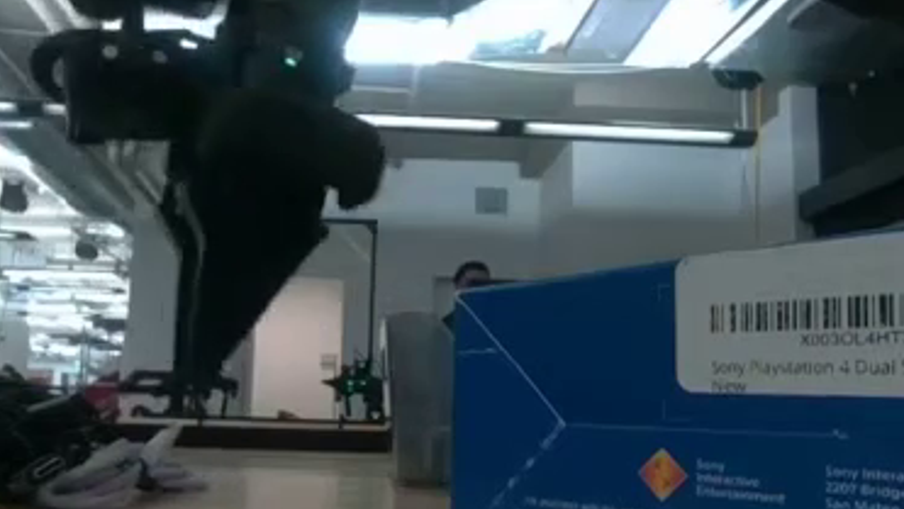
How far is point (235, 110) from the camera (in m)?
0.26
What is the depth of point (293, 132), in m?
0.26
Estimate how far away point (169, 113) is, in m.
0.32
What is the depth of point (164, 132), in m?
0.35
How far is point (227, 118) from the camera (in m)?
0.26
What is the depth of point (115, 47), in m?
0.29
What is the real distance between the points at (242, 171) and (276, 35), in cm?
6.6
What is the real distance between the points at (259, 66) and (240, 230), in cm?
6.9
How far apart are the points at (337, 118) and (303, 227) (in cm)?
5.3
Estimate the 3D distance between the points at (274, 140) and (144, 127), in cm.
10.6
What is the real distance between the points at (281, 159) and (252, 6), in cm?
10.9
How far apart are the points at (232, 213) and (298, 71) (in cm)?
7.0
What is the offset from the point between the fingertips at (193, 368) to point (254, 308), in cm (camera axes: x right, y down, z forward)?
2.9, -2.6, -2.0
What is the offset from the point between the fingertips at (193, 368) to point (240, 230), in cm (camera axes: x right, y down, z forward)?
2.3, -5.7, -2.3
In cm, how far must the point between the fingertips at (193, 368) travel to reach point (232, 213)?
7.3
